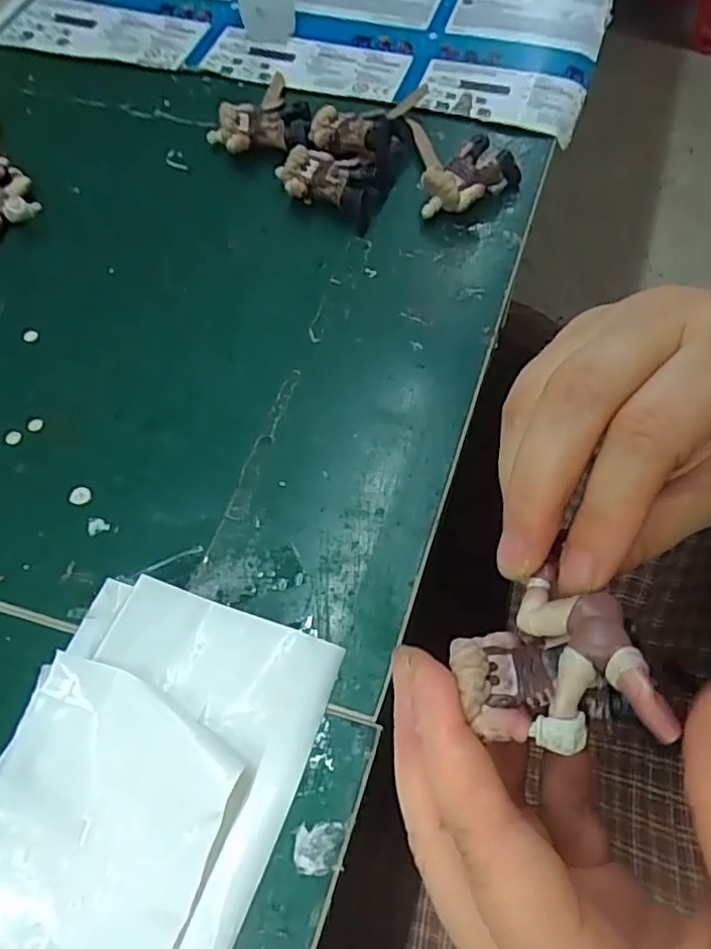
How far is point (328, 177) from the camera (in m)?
0.343
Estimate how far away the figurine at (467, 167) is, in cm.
36.4
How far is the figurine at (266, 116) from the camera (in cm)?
37.1
